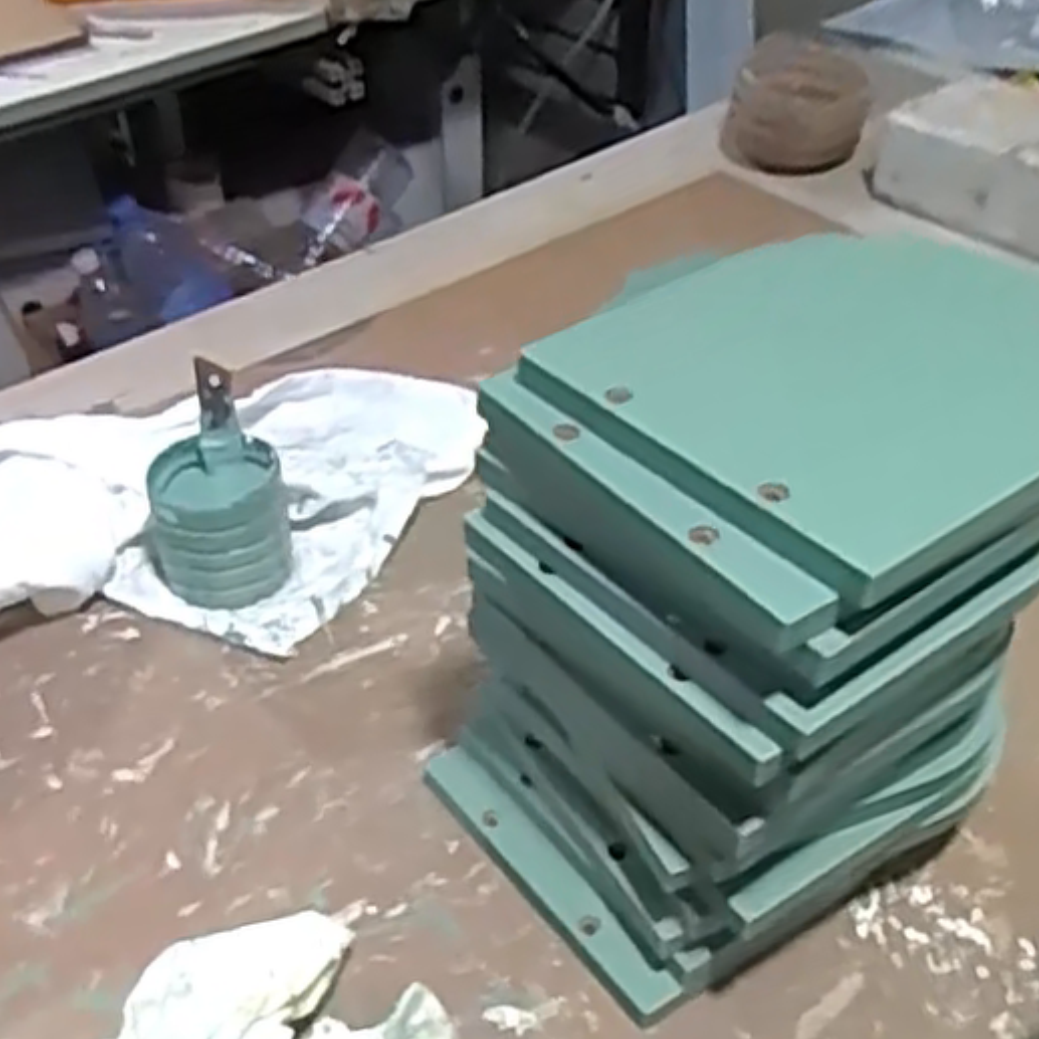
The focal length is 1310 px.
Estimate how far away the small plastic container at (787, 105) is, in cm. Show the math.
Opposite edges: (727, 107), (871, 107)
Actual span ≈ 10.9 cm
Span in the image = 871 − 727 = 144 px
Distance from the camera = focal length × actual span / span in the image = 1310 × 10.9 / 144 = 99.2 cm
